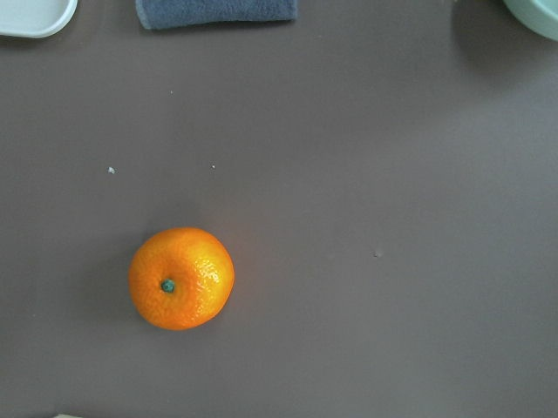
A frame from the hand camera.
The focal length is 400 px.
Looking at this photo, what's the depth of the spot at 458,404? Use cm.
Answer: Roughly 29.7 cm.
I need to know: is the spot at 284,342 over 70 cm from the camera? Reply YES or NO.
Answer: NO.
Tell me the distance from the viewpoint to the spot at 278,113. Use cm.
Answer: Roughly 31.1 cm from the viewpoint.
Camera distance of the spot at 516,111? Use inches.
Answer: 11.6 in or so.
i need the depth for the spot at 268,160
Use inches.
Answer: 12.3 in from the camera.
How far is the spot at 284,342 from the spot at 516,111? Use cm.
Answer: The distance is about 24.4 cm.
